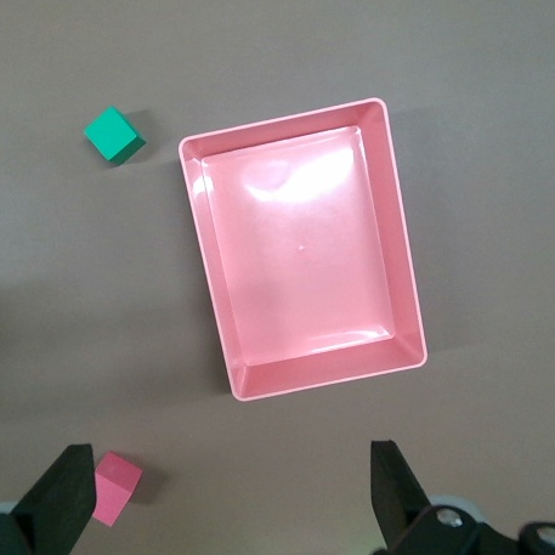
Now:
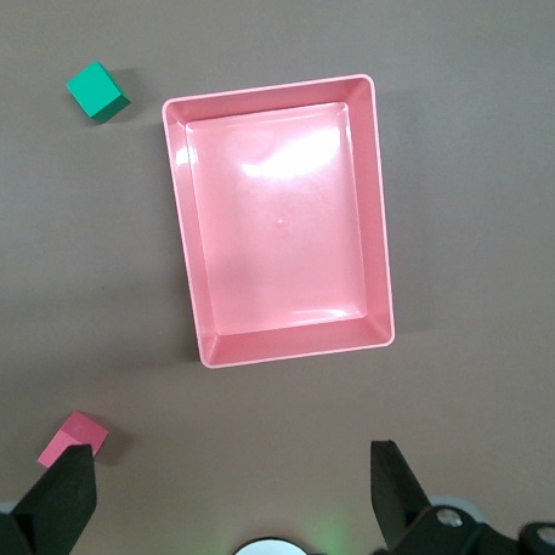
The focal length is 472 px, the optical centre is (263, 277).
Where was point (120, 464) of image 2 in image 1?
[156, 503]
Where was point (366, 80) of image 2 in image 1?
[377, 103]
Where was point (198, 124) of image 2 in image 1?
[213, 158]
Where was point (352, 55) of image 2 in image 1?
[361, 79]
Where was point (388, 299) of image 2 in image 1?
[417, 318]
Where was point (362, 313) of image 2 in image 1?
[391, 334]
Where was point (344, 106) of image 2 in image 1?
[356, 129]
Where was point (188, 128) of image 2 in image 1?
[204, 162]
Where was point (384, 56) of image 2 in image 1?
[392, 77]
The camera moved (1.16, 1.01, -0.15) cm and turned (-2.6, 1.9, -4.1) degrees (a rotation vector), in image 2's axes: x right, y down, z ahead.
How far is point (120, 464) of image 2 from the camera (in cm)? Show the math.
Same point in image 1: (156, 503)
Lens distortion: small
With the camera's turn undone = (156, 503) rotated by (2.6, -1.9, 4.1) degrees = (127, 470)
Parallax in x = 127 − 120 = 7 px, too small to triangulate
Estimated depth ≈ 71.4 cm
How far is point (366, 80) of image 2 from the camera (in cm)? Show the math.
Same point in image 1: (377, 103)
Lens distortion: small
With the camera's turn undone = (377, 103) rotated by (2.6, -1.9, 4.1) degrees = (375, 88)
Parallax in x = 375 − 366 = 9 px, too small to triangulate
Estimated depth ≈ 53.0 cm
